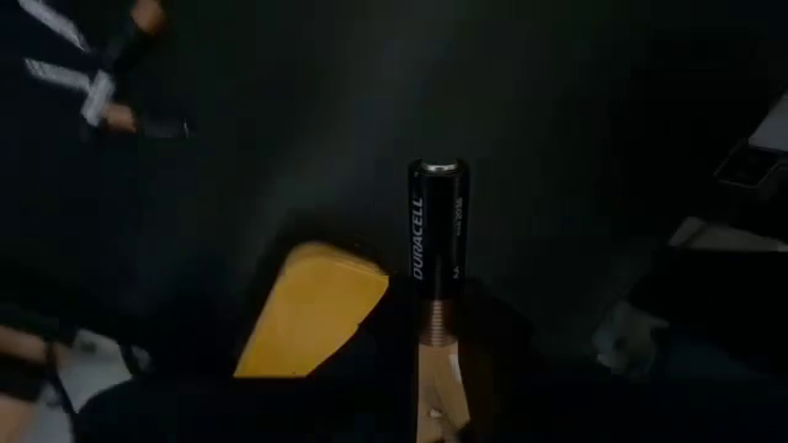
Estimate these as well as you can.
**I'd like to know the width of the dark Duracell battery located at [438, 179]. I need it in centimeters.**
1.3 cm

**The dark Duracell battery located at [438, 179] length (centimeters)?**
4.5 cm

**How far does the dark Duracell battery located at [438, 179] lie from the point of view of this shot (centimeters)?**
8.8 cm

